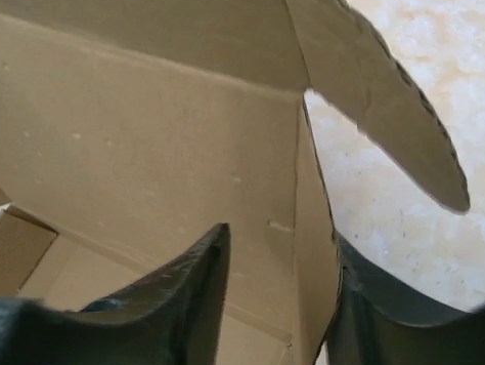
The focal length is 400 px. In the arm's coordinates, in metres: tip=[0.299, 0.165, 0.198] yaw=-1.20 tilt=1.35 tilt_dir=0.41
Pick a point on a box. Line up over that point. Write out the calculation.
Box: at (169, 134)
Spot straight below the gripper: (311, 317)
Offset right in the image: about -0.039 m
Offset up in the image: about 0.043 m
Image right, in the arm's axes = (cos(yaw), sin(yaw)) = (cos(-1.20), sin(-1.20)) = (0.362, -0.932)
Image up, in the arm's axes = (-sin(yaw), cos(yaw)) = (0.932, 0.362)
Move = offset right * image right + offset up * image up = -0.039 * (0.362, -0.932) + 0.043 * (0.932, 0.362) = (0.026, 0.052) m
Target = tip + move = (0.299, 0.165) + (0.026, 0.052) = (0.325, 0.217) m
Distance to move = sqrt(0.026^2 + 0.052^2) = 0.058 m
Lined up before the move (within 0.02 m)? 0.058 >= 0.02, so no
